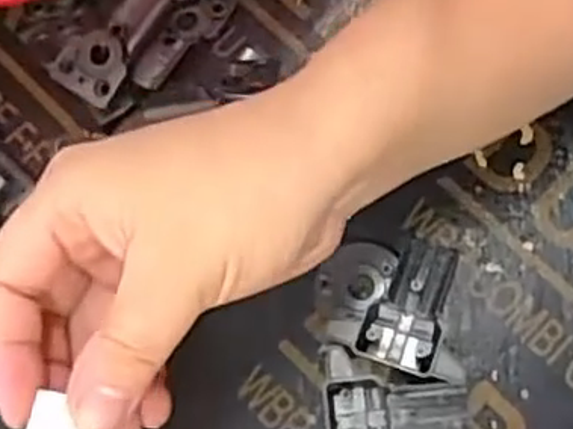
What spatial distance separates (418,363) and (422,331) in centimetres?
1.3

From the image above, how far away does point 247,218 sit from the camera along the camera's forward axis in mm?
290

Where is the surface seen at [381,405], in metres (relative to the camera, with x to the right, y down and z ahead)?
(0.039, 0.077, 0.381)

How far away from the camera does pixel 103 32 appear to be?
0.428 metres

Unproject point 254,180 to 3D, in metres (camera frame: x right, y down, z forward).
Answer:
(-0.010, -0.011, 0.292)

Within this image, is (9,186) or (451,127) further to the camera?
(9,186)

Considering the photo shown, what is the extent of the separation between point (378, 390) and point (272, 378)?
0.047 meters

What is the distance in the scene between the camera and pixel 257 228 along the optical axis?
0.954ft

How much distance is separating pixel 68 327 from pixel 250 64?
151 mm

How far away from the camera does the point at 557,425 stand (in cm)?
37.7

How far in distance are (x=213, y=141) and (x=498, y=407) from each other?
170 millimetres

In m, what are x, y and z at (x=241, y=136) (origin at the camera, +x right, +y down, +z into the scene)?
(-0.014, -0.025, 0.300)

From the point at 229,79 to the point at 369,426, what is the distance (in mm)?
160

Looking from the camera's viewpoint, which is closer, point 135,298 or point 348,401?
point 135,298

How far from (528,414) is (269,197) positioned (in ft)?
0.529

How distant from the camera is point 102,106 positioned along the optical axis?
1.401 ft

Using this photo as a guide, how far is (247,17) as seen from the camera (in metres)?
0.440

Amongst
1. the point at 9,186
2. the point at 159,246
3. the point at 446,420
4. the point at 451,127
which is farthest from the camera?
the point at 9,186

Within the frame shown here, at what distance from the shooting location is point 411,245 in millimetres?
402

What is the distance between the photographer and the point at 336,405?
38.3 centimetres

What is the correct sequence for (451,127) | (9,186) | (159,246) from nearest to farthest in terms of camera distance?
(159,246), (451,127), (9,186)

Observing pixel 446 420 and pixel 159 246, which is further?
pixel 446 420

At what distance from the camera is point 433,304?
1.277 ft
